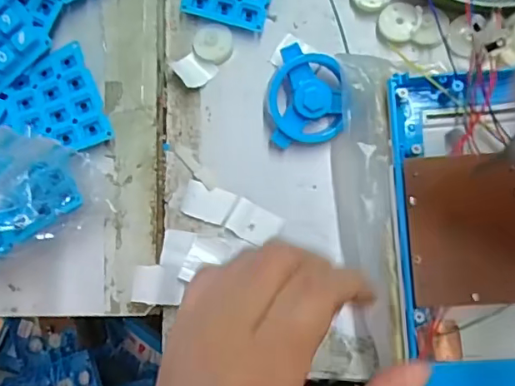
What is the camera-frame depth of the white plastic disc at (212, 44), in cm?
30.9
